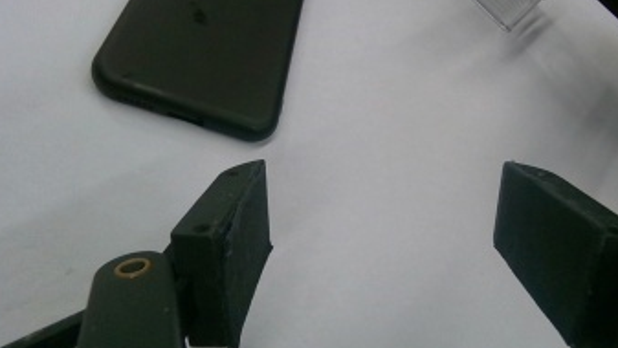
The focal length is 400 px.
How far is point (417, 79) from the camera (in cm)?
25.6
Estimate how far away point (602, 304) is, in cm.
7.1
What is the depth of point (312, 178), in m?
0.187
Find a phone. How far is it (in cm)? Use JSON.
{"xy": [193, 59], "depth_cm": 17.7}
